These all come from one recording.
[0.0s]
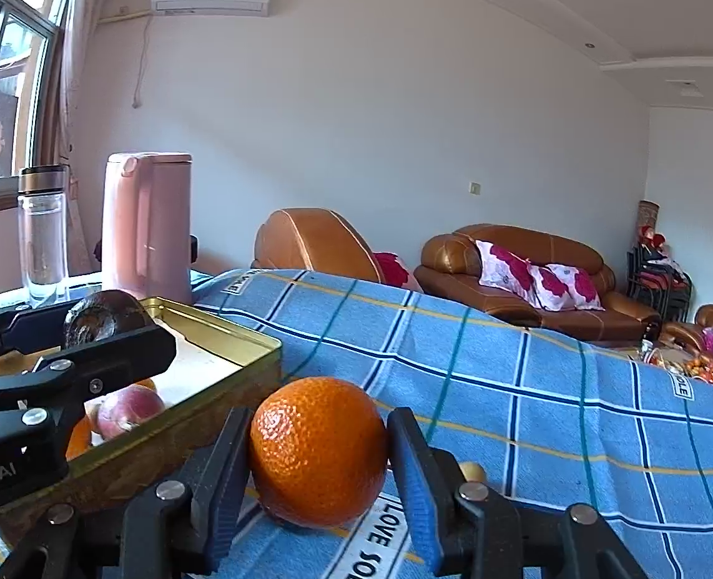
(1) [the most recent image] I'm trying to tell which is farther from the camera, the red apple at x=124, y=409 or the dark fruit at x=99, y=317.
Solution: the red apple
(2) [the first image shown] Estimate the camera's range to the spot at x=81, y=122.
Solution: 1.894 m
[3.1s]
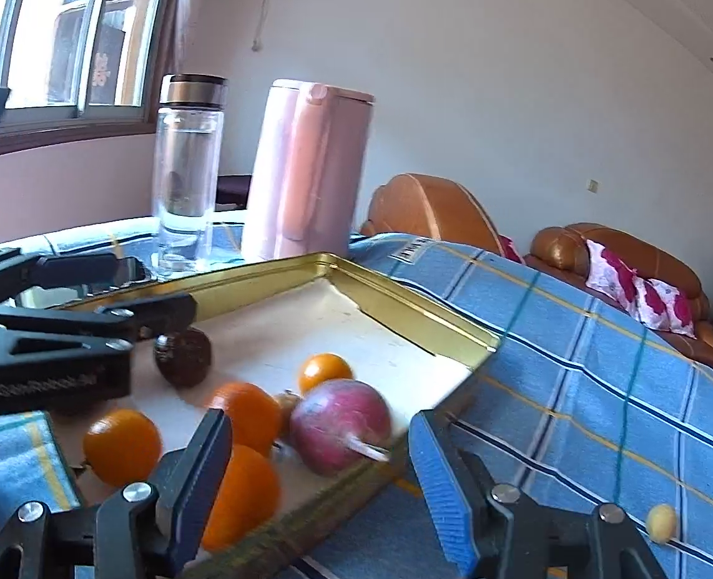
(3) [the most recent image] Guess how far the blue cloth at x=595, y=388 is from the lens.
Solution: 0.318 m
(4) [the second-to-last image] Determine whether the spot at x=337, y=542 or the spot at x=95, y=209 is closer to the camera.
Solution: the spot at x=337, y=542
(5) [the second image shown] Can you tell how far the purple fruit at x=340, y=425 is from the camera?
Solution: 0.167 m
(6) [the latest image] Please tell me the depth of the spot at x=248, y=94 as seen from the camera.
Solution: 2.177 m
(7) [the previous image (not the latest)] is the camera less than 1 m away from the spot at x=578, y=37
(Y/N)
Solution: N
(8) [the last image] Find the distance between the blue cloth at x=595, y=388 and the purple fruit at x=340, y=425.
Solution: 0.291 m
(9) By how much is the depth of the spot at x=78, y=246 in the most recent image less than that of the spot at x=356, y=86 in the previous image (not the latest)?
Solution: 2.052 m
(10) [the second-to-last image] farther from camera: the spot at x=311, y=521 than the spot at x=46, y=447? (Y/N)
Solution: Y
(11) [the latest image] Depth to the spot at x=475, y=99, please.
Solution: 2.226 m
